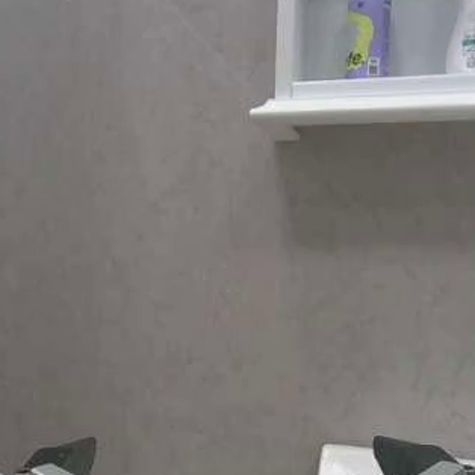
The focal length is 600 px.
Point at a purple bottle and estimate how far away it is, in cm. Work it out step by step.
Position in the image: (369, 12)
Opposite edges: (350, 21), (389, 21)
Size in the image = 389 - 350 = 39 px
True size ~ 4.0 cm
Distance = focal length * true size / size in the image = 600 * 4.0 / 39 = 61.5 cm
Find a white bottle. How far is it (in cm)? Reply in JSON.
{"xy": [472, 50], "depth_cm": 57.8}
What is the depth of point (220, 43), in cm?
72.5
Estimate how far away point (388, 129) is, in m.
0.669
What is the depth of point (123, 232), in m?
0.787
